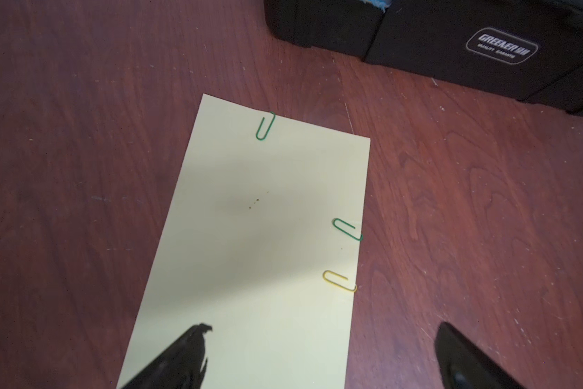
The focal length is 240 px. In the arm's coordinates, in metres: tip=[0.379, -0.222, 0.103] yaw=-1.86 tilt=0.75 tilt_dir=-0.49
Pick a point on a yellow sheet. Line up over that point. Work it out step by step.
Yellow sheet: pixel (251, 242)
Spot straight below the gripper: (299, 301)
Gap right in the image ≈ -0.039 m
Gap up in the image ≈ 0.041 m
Image right, in the arm's axes = (cos(yaw), sin(yaw)) = (cos(-1.86), sin(-1.86)) = (-0.285, -0.958)
Image up, in the arm's axes = (-sin(yaw), cos(yaw)) = (0.958, -0.285)
Move = gap right × image right + gap up × image up = -0.039 × (-0.285, -0.958) + 0.041 × (0.958, -0.285) = (0.050, 0.026) m
New position = tip + move = (0.379, -0.222) + (0.050, 0.026) = (0.429, -0.196) m
Distance to move = √(0.050² + 0.026²) = 0.056 m
Lined up already (within 0.02 m)? 0.056 ≥ 0.02, so no
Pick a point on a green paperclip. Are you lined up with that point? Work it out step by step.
Green paperclip: pixel (335, 220)
Spot straight below the gripper: (299, 301)
Gap right in the image ≈ 0.028 m
Gap up in the image ≈ 0.059 m
Image right, in the arm's axes = (cos(yaw), sin(yaw)) = (cos(-1.86), sin(-1.86)) = (-0.285, -0.958)
Image up, in the arm's axes = (-sin(yaw), cos(yaw)) = (0.958, -0.285)
Move = gap right × image right + gap up × image up = 0.028 × (-0.285, -0.958) + 0.059 × (0.958, -0.285) = (0.049, -0.044) m
New position = tip + move = (0.379, -0.222) + (0.049, -0.044) = (0.428, -0.266) m
Distance to move = √(0.049² + (-0.044)²) = 0.066 m
Lined up (within 0.02 m)? 0.066 ≥ 0.02, so no
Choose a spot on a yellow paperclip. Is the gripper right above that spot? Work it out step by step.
Yellow paperclip: pixel (330, 281)
Spot straight below the gripper: (299, 301)
Gap right in the image ≈ 0.024 m
Gap up in the image ≈ 0.013 m
Image right, in the arm's axes = (cos(yaw), sin(yaw)) = (cos(-1.86), sin(-1.86)) = (-0.285, -0.958)
Image up, in the arm's axes = (-sin(yaw), cos(yaw)) = (0.958, -0.285)
Move = gap right × image right + gap up × image up = 0.024 × (-0.285, -0.958) + 0.013 × (0.958, -0.285) = (0.006, -0.027) m
New position = tip + move = (0.379, -0.222) + (0.006, -0.027) = (0.385, -0.249) m
Distance to move = √(0.006² + (-0.027)²) = 0.028 m
Lined up (within 0.02 m)? 0.028 ≥ 0.02, so no
